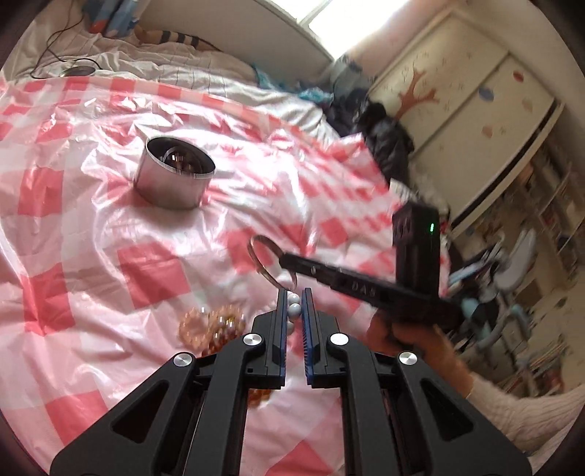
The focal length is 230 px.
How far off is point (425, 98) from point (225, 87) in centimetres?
153.8

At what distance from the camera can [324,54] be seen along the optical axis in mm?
1046

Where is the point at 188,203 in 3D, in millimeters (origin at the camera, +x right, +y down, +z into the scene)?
(-120, -41, 244)

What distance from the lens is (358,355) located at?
66 millimetres

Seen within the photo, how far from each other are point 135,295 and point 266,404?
13.8 centimetres

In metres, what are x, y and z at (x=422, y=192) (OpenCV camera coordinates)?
(0.788, -0.279, 1.167)

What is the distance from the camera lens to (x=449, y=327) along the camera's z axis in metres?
0.155

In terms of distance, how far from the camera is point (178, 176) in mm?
209

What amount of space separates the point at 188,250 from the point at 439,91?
1.940 meters

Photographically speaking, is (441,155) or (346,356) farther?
(441,155)

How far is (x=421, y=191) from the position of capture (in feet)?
3.819

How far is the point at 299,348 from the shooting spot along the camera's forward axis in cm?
20.6

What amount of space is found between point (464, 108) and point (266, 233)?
1.816 m

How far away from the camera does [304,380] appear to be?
18.0 centimetres

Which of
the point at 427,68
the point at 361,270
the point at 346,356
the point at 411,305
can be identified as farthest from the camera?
the point at 427,68

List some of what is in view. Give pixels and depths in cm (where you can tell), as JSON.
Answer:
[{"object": "white bead bracelet", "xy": [293, 308]}, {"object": "round metal tin", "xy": [176, 179], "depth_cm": 21.1}, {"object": "chair", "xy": [519, 264]}, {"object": "wardrobe", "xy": [475, 103]}]

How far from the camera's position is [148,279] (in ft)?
0.527

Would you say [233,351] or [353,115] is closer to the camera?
[233,351]
